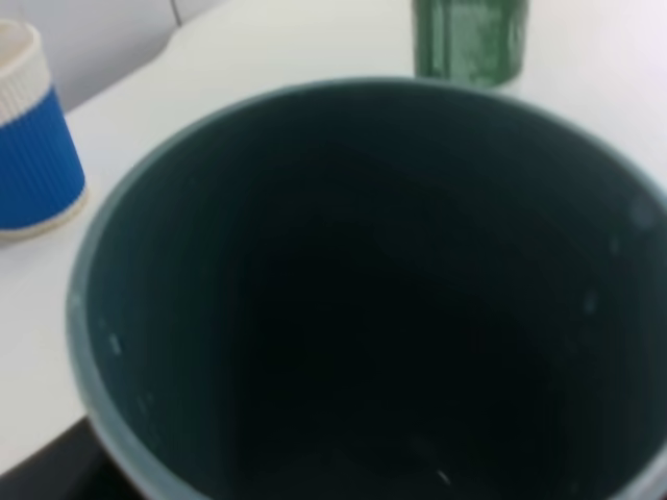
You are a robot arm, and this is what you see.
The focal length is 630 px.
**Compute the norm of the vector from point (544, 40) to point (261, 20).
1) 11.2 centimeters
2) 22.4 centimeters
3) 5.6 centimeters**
2)

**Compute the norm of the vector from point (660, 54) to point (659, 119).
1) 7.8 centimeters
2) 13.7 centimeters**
1)

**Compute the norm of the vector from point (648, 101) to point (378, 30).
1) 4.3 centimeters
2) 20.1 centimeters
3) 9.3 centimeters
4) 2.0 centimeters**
2)

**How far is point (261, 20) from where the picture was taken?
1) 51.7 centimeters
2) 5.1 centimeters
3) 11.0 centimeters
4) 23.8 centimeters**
1)

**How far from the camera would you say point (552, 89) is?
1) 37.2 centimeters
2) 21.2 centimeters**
1)

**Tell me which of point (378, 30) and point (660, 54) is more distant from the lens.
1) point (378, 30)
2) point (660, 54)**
1)

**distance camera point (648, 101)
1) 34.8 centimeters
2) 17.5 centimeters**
1)

